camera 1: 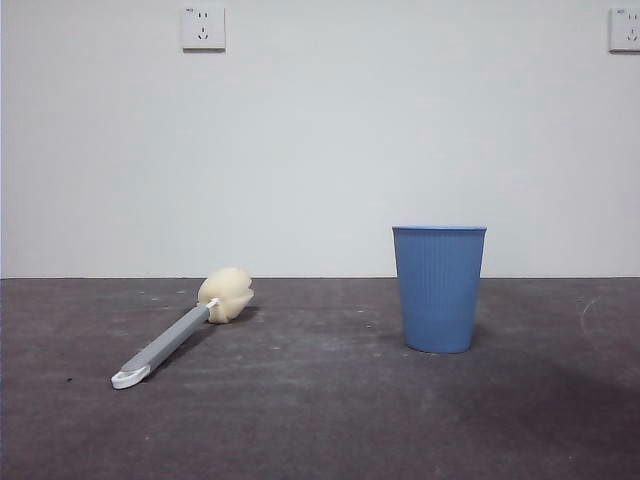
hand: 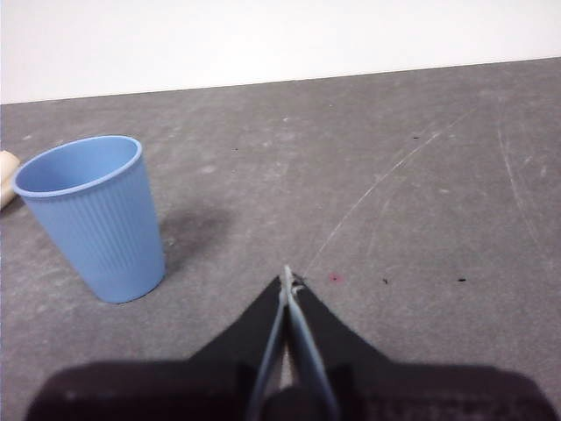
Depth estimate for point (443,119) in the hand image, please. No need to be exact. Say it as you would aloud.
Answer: Twenty inches.
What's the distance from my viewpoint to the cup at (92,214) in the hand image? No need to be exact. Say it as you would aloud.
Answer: Ten inches.
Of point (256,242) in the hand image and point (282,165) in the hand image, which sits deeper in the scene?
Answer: Point (282,165) in the hand image.
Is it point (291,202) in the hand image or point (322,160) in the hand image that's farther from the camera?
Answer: Point (322,160) in the hand image.
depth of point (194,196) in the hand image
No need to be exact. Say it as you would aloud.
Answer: Seventeen inches.
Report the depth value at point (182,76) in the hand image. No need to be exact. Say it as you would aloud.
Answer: Twenty-nine inches.
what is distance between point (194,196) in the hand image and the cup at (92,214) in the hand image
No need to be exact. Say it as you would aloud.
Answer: Seven inches.
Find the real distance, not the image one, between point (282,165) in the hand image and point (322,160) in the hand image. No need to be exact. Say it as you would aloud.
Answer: Two inches.
